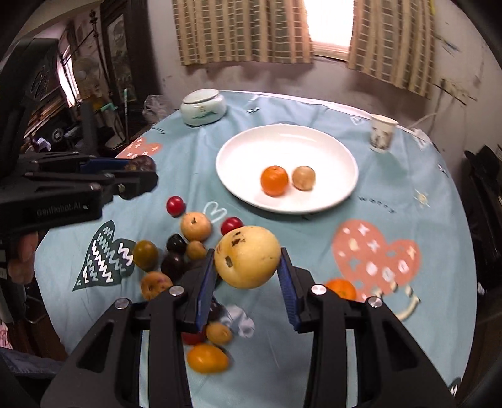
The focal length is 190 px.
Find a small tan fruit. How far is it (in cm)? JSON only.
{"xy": [303, 177], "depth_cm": 29.0}
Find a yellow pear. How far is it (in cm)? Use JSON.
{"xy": [248, 256], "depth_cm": 9.4}
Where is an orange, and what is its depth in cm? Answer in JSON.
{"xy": [274, 180], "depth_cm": 28.5}
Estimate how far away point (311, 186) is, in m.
0.298
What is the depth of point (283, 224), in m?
0.275
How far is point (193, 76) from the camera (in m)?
1.168
